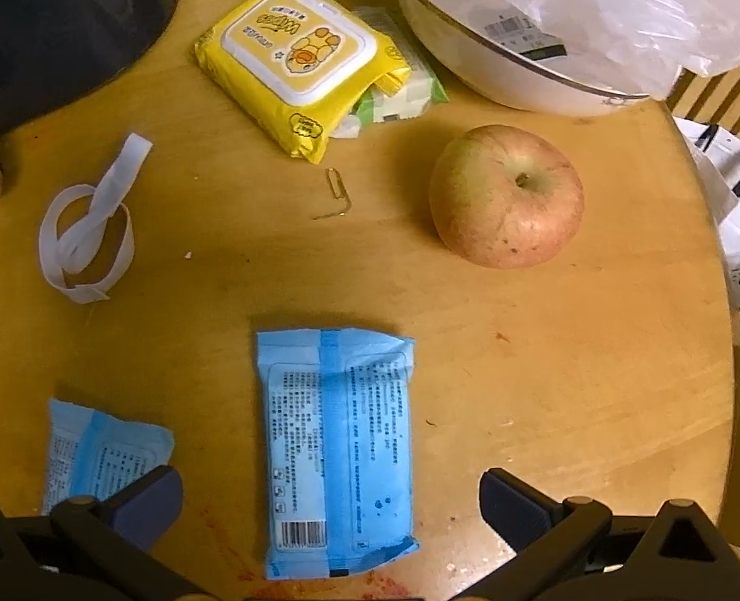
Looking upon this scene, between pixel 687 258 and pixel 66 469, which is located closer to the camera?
pixel 66 469

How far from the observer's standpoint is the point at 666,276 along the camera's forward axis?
27.6 centimetres

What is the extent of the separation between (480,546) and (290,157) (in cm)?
24.7

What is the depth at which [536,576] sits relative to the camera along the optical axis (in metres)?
0.060

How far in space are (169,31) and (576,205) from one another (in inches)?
11.93

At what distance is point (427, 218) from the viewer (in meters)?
0.266

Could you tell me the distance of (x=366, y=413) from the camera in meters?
0.221

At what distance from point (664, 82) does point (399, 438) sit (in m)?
0.207

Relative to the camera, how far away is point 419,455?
23.4cm

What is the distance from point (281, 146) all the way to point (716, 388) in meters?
0.330

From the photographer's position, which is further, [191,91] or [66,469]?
[191,91]

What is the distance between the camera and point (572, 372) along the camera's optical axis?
252 mm

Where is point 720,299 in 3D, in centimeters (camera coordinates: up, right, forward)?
(1.0, 26.2, 27.9)

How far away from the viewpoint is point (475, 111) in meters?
0.289

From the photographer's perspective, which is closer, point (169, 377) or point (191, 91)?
point (169, 377)

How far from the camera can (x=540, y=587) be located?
5.8 centimetres

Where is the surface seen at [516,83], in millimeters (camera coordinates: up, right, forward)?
(119, 80, 226)

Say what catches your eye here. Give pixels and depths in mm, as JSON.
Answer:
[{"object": "apple", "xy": [507, 196], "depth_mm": 199}, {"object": "paper clip", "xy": [335, 184], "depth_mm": 266}, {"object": "yellow wipes pack", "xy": [300, 63], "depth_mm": 232}, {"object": "white looped strap", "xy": [89, 226], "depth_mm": 222}]
